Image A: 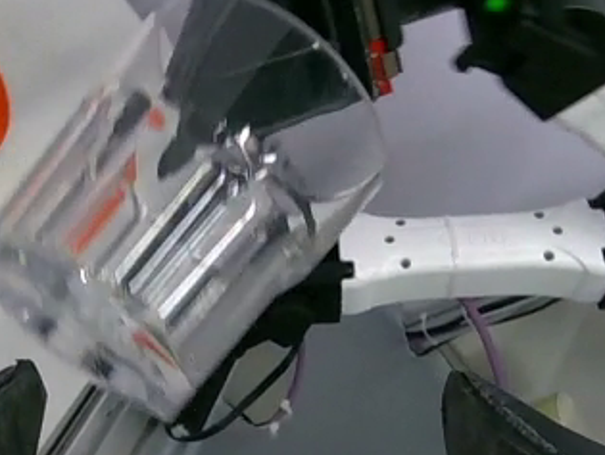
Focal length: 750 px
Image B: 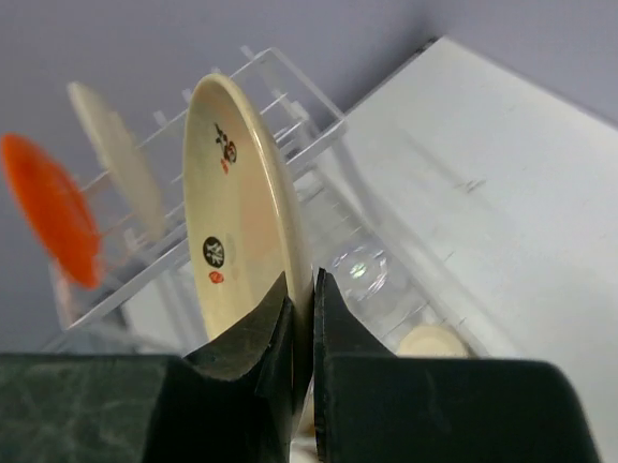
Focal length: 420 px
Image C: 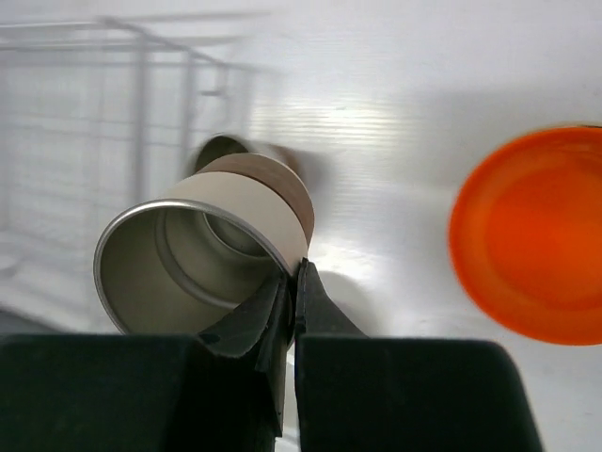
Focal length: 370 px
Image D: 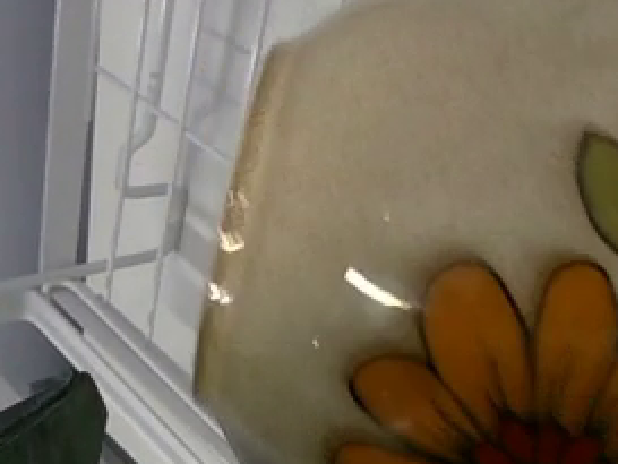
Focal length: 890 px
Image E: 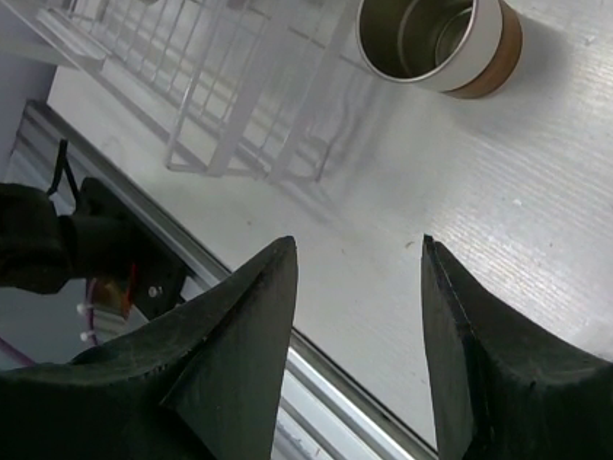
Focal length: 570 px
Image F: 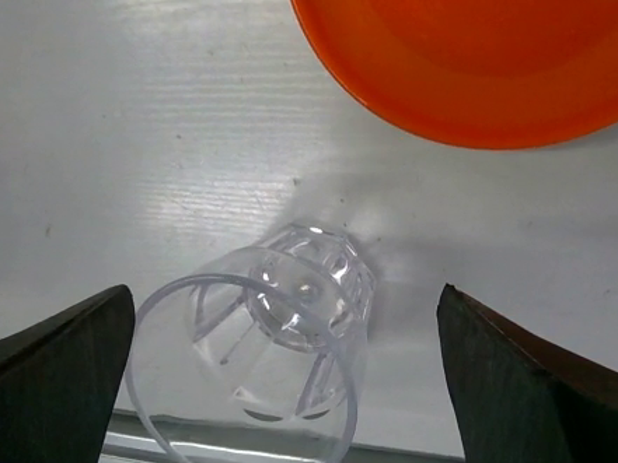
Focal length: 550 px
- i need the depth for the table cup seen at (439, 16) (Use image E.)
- 14.4 in
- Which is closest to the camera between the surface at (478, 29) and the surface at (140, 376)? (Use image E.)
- The surface at (140, 376)
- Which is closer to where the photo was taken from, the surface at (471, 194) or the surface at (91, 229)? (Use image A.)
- The surface at (91, 229)
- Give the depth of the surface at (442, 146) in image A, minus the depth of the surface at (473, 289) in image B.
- 12.3 in
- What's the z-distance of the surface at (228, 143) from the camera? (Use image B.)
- 7.7 in
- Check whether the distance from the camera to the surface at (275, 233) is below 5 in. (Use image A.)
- No
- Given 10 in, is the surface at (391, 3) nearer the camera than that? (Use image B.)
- No
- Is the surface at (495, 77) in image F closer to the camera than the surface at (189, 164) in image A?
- No
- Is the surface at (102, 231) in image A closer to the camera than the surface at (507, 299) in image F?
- Yes
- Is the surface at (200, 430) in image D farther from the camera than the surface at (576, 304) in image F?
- Yes
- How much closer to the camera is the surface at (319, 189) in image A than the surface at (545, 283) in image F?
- 1.7 in
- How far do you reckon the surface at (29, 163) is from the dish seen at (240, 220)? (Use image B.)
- 8.9 in
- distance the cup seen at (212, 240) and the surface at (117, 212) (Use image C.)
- 13.0 in
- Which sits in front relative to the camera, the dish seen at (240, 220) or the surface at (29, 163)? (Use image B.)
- The dish seen at (240, 220)
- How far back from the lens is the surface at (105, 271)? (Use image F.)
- 11.6 in
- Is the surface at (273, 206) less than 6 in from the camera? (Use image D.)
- Yes
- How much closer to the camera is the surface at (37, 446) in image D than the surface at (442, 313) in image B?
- 14.6 in
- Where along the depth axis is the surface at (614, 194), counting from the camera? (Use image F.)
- 8.5 in
